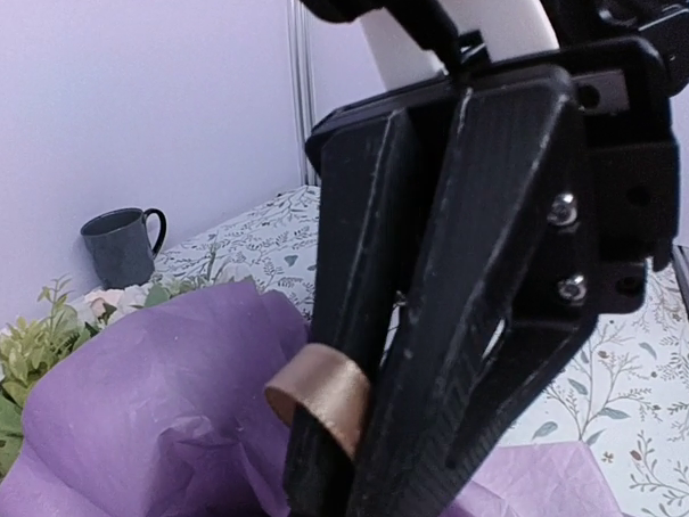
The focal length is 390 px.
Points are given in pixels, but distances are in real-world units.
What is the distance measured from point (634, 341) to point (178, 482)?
408 millimetres

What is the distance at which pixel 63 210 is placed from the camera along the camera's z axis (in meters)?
0.420

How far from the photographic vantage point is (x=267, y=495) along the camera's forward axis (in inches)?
5.61

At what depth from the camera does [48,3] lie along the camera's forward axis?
318 millimetres

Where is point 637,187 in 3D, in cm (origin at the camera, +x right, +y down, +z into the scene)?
(6.2, -1.5, 6.5)

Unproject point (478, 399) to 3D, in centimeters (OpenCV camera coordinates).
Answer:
(2.4, 2.5, 6.4)

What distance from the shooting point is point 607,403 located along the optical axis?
25.5 cm

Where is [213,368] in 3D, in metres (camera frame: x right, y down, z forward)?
(-0.056, 0.047, 0.157)

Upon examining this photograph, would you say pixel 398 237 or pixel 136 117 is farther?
pixel 136 117

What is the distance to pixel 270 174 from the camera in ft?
2.461

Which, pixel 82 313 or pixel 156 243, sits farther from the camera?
pixel 156 243

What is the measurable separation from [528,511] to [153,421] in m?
0.160

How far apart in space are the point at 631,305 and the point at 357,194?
0.254 ft

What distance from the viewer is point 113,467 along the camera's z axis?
0.388 feet

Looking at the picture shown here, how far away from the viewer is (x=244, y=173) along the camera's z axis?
0.690 m

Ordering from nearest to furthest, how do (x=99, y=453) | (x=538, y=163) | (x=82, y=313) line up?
(x=538, y=163), (x=99, y=453), (x=82, y=313)

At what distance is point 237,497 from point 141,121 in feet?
1.722

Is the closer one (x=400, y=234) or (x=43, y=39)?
(x=400, y=234)

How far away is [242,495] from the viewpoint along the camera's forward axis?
15.0 cm

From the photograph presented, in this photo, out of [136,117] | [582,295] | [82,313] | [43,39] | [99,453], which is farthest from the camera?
[136,117]

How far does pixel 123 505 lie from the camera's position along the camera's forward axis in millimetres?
115

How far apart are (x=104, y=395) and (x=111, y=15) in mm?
527

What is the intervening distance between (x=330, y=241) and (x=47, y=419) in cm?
15.3
